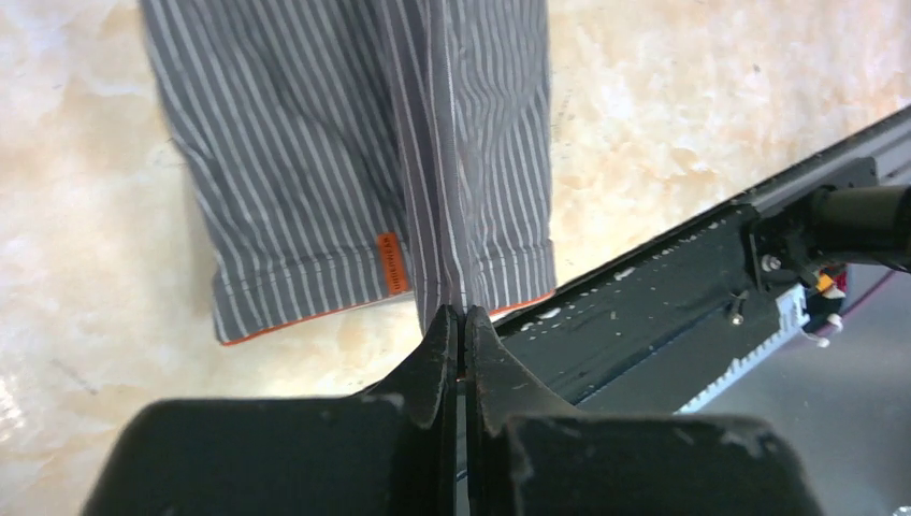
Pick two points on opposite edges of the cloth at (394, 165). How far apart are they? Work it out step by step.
Actual size ≈ 17.7 cm
Edge pixels: (190, 171), (548, 161)
Size in pixels = √((548 − 190)² + (171 − 161)²) = 358 px
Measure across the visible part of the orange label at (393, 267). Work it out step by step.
Actual size ≈ 2.9 cm
Edge pixels: (386, 234), (400, 292)
Size in pixels = √((400 − 386)² + (292 − 234)²) = 60 px
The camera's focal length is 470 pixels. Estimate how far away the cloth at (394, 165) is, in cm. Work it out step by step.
Depth = focal length × actual size / size in pixels = 470 × 17.7 / 358 = 23.2 cm
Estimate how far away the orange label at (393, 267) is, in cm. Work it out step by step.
Depth = focal length × actual size / size in pixels = 470 × 2.9 / 60 = 22.7 cm
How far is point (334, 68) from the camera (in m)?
0.21
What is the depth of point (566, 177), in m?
0.28
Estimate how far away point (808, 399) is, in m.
0.42
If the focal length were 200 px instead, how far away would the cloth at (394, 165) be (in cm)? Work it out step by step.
Depth = focal length × actual size / size in pixels = 200 × 17.7 / 358 = 9.9 cm
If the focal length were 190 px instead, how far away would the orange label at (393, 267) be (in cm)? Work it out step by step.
Depth = focal length × actual size / size in pixels = 190 × 2.9 / 60 = 9.2 cm
